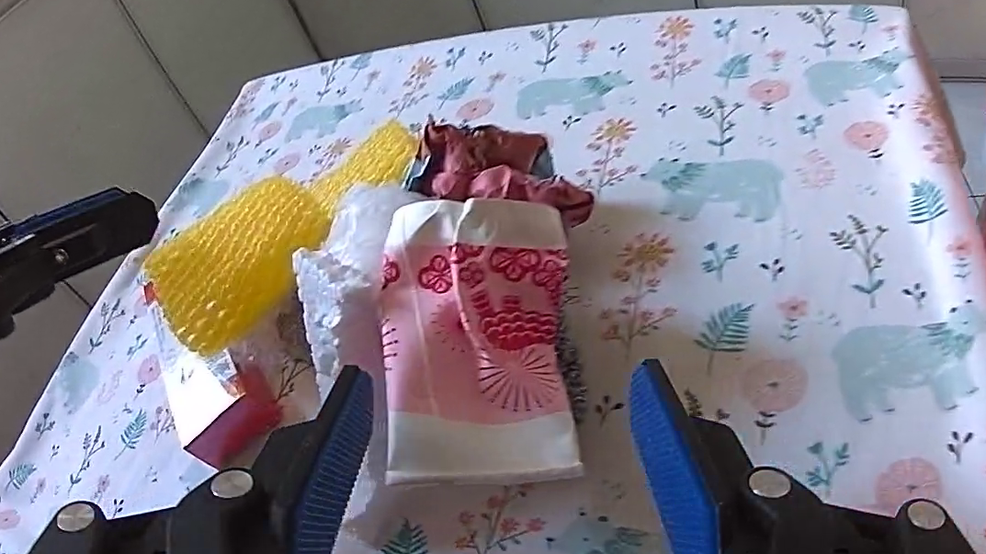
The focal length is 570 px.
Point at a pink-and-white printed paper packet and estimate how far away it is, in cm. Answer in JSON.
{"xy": [476, 349], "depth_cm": 15.0}
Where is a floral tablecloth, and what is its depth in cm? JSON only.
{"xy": [775, 193], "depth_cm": 22.8}
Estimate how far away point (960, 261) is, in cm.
16.3
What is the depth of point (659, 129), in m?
0.278
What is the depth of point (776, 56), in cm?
28.5
